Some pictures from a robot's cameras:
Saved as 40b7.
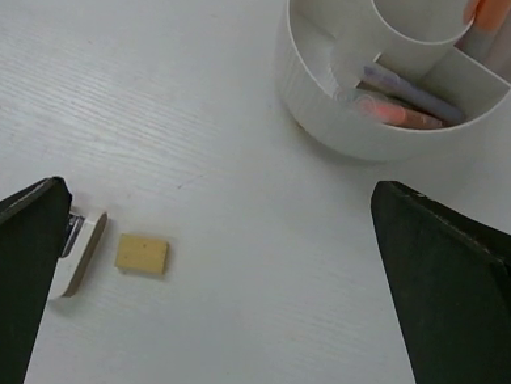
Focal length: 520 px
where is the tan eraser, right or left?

left

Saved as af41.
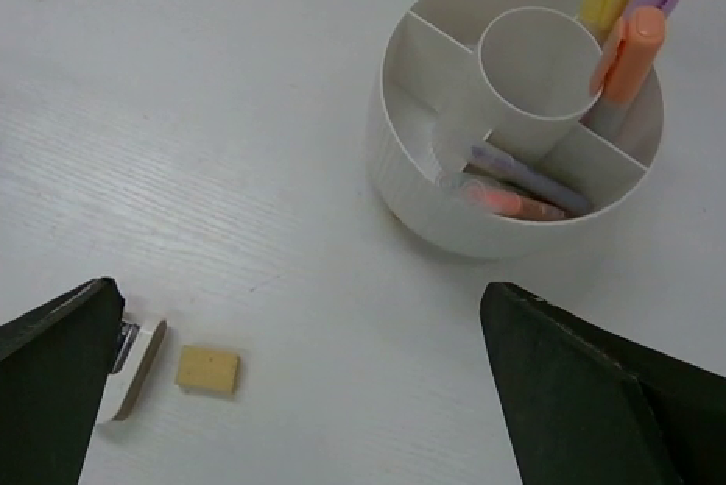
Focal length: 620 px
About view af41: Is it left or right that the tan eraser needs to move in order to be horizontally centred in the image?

right

